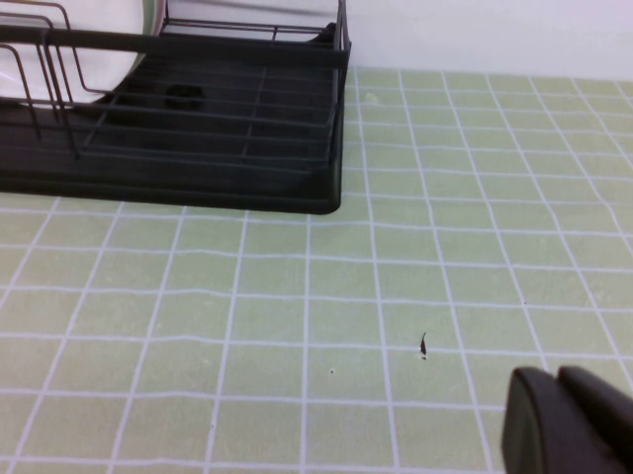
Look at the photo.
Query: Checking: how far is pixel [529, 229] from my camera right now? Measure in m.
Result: 0.44 meters
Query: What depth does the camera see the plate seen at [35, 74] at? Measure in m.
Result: 0.49 meters
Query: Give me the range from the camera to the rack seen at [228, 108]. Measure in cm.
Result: 52 centimeters
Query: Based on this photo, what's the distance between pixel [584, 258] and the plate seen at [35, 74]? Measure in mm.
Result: 448 millimeters
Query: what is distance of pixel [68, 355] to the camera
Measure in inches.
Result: 13 inches
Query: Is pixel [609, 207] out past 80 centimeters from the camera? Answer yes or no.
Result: No
